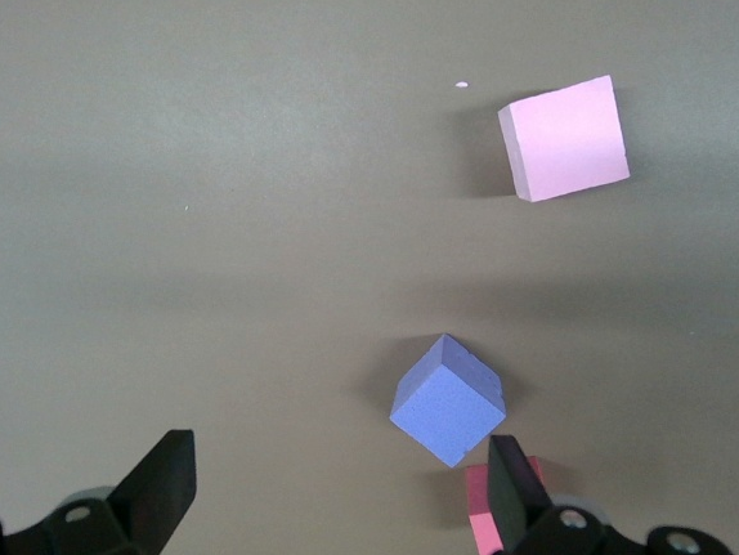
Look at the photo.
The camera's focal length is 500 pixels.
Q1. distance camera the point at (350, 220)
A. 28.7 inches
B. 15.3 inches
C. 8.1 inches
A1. B

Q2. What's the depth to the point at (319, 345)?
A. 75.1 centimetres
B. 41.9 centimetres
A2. B

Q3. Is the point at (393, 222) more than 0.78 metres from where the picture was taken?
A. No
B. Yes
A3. A

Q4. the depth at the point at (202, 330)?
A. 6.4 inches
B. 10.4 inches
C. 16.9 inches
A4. C

